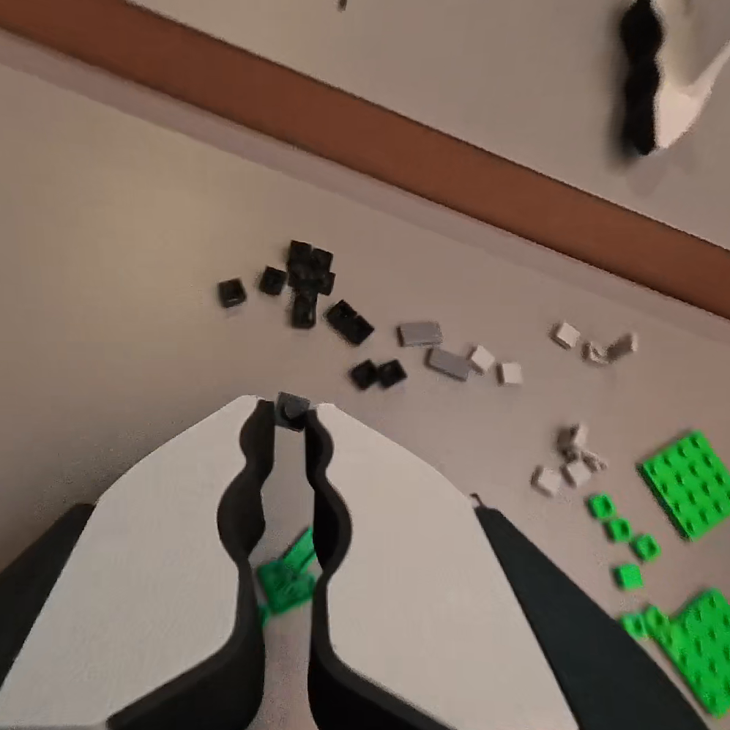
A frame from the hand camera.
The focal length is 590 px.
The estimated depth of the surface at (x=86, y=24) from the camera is 218 mm.
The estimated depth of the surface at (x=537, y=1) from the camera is 273 mm.
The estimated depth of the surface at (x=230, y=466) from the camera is 100 mm.
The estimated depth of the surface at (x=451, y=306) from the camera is 239 mm.
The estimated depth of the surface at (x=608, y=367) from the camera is 251 mm.
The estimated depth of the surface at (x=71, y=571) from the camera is 74 mm.
